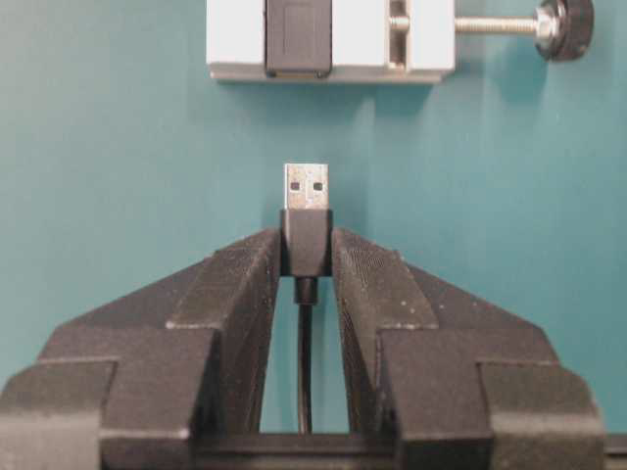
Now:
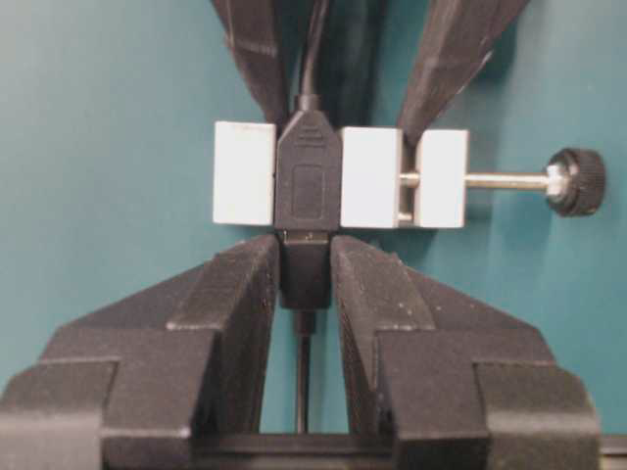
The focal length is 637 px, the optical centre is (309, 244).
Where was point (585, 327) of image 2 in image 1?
[580, 183]
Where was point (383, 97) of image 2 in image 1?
out of view
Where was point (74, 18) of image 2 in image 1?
out of view
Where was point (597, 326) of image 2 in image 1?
[592, 182]
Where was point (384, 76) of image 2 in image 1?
out of view
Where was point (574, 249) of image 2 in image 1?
[569, 104]
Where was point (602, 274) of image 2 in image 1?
[598, 129]
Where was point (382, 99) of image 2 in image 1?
out of view
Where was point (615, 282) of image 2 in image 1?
[611, 136]
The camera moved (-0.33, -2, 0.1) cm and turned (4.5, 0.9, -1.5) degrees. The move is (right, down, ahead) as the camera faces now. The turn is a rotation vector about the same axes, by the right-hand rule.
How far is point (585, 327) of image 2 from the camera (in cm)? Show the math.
Same point in image 1: (580, 183)
Lens distortion: small
With the camera's turn undone = (580, 183) rotated by (-4.5, -0.9, 1.5) degrees = (568, 240)
Parallax in y = 240 − 327 = -87 px
Pixels from centre = 240 − 244 = -4 px
Depth = (focal length × move down − pixels from centre × move ahead) ÷ parallax = (637 × (-2) − (-4) × 0.1) ÷ (-87) = (-1274 − (-0.4)) ÷ (-87) = -1273.6 ÷ (-87) = 14.6 cm
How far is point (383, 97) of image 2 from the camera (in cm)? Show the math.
Same point in image 1: out of view, so can't triangulate
Depth ≈ 14.2 cm
